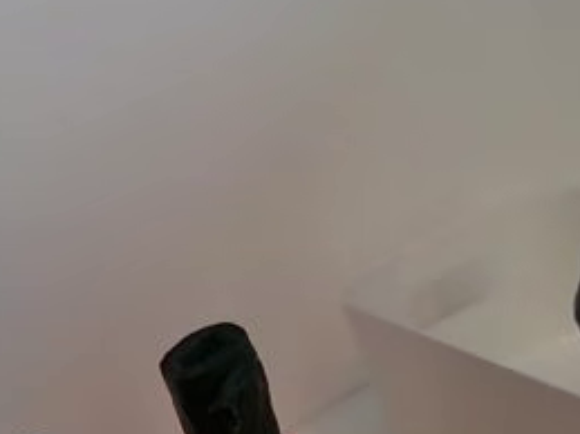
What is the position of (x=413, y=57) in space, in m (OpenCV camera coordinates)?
(0.086, -0.113, 0.647)

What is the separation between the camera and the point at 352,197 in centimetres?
63.2

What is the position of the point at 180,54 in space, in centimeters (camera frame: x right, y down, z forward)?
(-6.8, -9.9, 54.2)

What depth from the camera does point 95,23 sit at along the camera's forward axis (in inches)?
20.03

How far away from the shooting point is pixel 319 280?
623 millimetres

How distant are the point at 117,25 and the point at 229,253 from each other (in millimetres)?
162

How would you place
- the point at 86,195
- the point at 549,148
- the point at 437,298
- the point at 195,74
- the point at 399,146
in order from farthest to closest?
the point at 549,148
the point at 399,146
the point at 437,298
the point at 195,74
the point at 86,195

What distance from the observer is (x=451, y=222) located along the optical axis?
2.262 ft

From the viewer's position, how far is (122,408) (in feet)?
1.785

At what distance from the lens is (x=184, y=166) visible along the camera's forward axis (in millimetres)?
552

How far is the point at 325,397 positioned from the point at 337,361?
2.7cm

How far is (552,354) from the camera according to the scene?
63.0 cm

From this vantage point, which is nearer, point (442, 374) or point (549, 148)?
point (442, 374)

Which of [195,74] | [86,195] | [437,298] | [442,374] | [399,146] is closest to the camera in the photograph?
[442,374]

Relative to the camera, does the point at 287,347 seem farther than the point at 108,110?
Yes

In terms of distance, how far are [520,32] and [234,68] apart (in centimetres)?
25.7

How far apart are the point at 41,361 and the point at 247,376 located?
0.176 m

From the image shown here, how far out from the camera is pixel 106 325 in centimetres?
53.2

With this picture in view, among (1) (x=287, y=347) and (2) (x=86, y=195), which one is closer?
(2) (x=86, y=195)

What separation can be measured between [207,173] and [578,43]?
354mm

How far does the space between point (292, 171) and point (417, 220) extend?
0.121 m

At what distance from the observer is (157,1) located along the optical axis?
1.738 feet

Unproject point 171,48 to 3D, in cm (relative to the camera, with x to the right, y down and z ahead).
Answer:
(-7.3, -10.2, 53.8)
